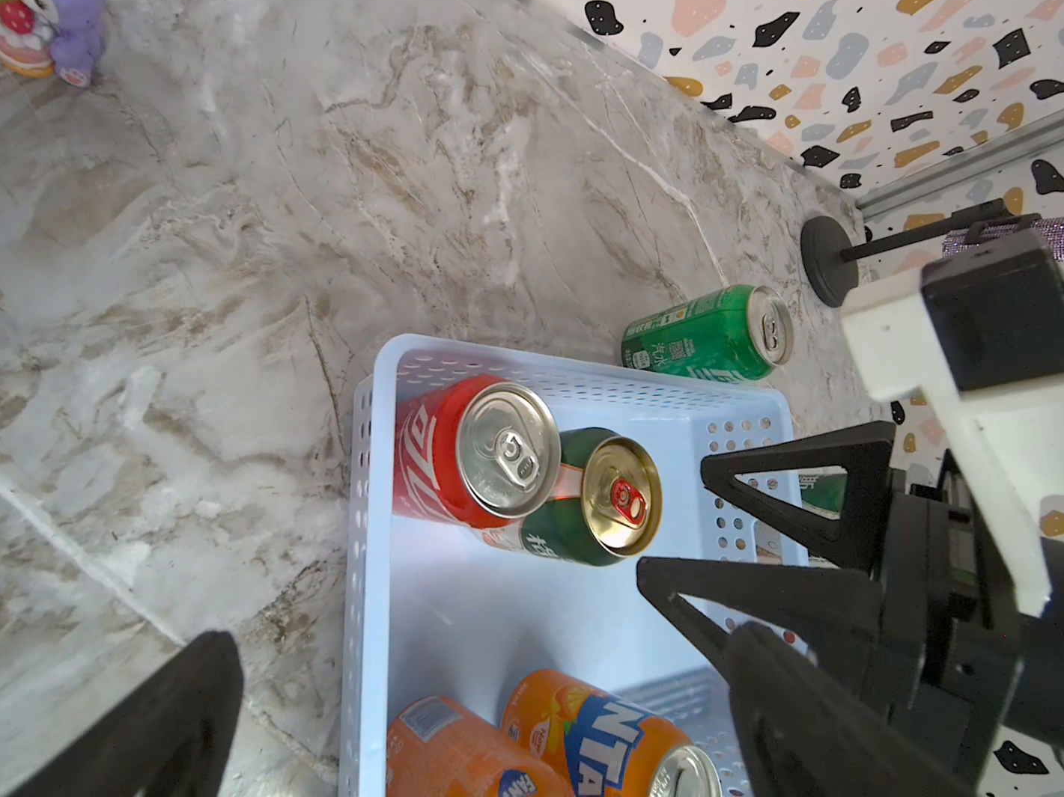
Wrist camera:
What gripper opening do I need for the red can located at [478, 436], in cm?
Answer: roughly 7.5 cm
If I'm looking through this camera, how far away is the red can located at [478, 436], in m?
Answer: roughly 0.212 m
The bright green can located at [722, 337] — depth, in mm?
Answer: roughly 341 mm
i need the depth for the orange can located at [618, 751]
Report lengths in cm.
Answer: roughly 24.1 cm
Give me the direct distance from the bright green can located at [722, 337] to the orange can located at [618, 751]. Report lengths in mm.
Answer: roughly 237 mm
